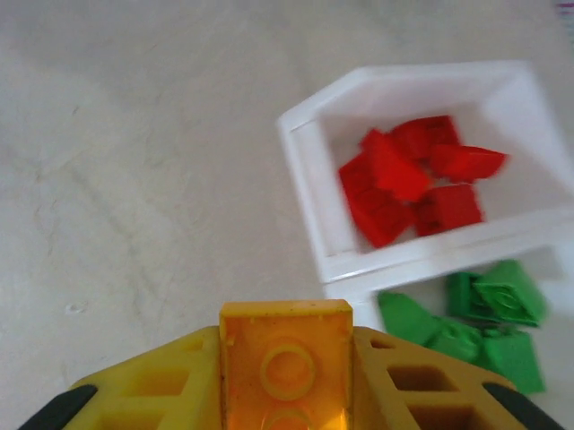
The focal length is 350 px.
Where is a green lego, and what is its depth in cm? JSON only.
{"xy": [505, 287], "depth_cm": 23.1}
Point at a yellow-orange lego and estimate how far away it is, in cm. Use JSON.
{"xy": [285, 349], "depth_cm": 8.0}
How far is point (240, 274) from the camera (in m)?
0.241
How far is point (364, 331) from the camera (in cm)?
8.7
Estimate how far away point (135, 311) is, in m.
0.219
